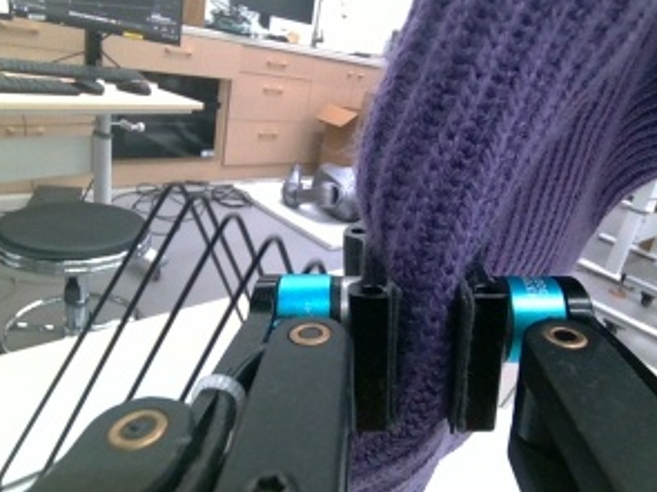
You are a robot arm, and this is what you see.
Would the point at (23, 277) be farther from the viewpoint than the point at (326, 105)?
No.
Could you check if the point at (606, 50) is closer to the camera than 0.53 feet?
Yes.
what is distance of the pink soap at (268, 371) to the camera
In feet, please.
This photo doesn't show any pink soap.
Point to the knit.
(424, 348)
